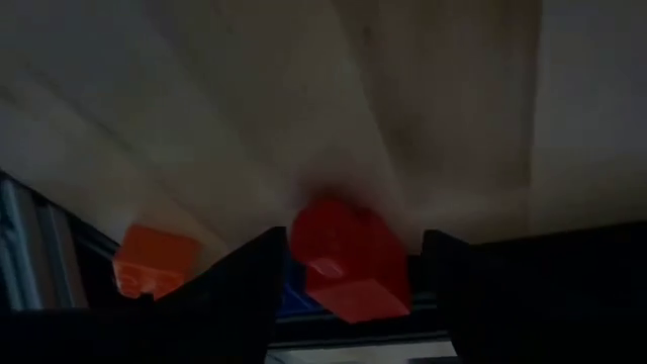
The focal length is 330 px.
Question: Is point (x=173, y=259) more in the foreground than point (x=6, y=47)?
a: No
b: Yes
Answer: a: No

Question: Estimate how far from the lens point (x=595, y=213) is.
a: 12.7 centimetres
b: 6.2 centimetres
Answer: a: 12.7 centimetres

Question: Distance, point (x=6, y=47) to point (x=173, y=259)?
a: 21.9 centimetres
b: 10.1 centimetres
Answer: b: 10.1 centimetres

Question: Compare the depth of point (x=302, y=239) and point (x=234, y=216); which is closer to the camera?
a: point (x=302, y=239)
b: point (x=234, y=216)
Answer: a: point (x=302, y=239)

Question: Distance between point (x=119, y=236) and point (x=234, y=216) please
a: 11.5 centimetres
b: 6.8 centimetres
Answer: b: 6.8 centimetres

Question: Check if point (x=535, y=173) is closer to camera than point (x=119, y=236).
a: Yes
b: No
Answer: a: Yes

Question: Estimate the true distance between point (x=302, y=239) and point (x=535, y=173).
a: 8.4 centimetres
b: 5.4 centimetres
Answer: a: 8.4 centimetres

